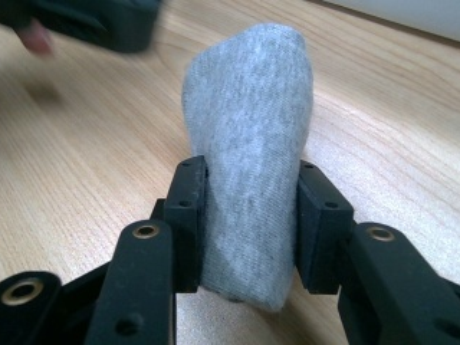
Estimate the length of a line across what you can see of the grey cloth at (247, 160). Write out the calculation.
True span: about 7.1 cm
Endpoints: (247, 30), (247, 301)
Apparent span = 301 - 30 = 271 px
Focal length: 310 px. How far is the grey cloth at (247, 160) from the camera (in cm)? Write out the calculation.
Depth = focal length * true span / apparent span = 310 * 7.1 / 271 = 8.1 cm
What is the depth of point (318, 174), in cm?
8.8
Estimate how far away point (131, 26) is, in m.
0.113
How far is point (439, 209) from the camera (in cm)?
10.4
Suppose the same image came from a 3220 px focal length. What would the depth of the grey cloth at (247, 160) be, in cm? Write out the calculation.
Depth = focal length * true span / apparent span = 3220 * 7.1 / 271 = 84.4 cm
